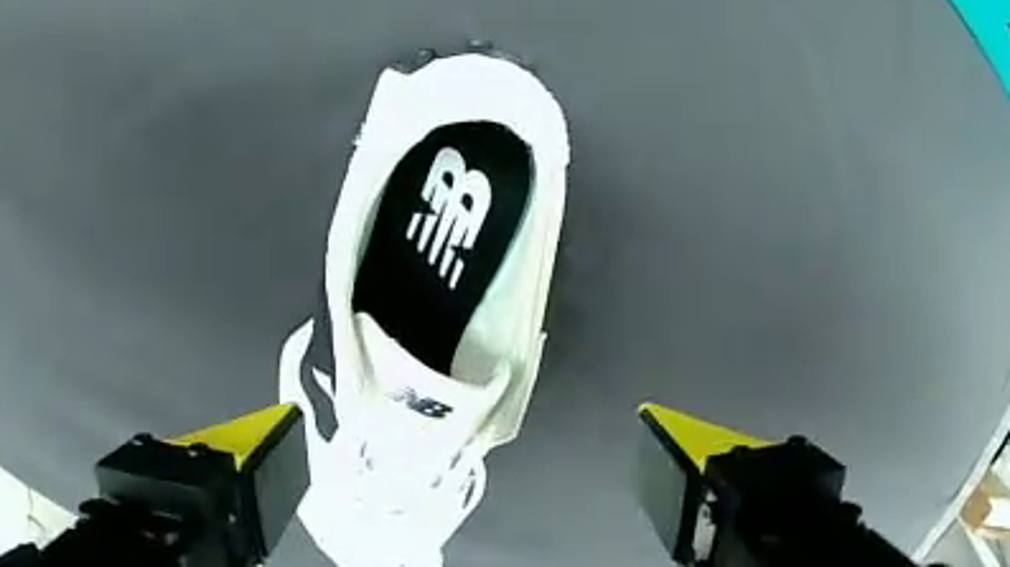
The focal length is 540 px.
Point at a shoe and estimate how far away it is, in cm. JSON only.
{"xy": [410, 372], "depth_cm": 16.9}
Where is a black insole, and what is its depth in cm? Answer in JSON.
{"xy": [454, 199], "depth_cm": 22.5}
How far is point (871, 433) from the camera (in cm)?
36.9
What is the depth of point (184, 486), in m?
0.06
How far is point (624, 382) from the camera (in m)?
0.31
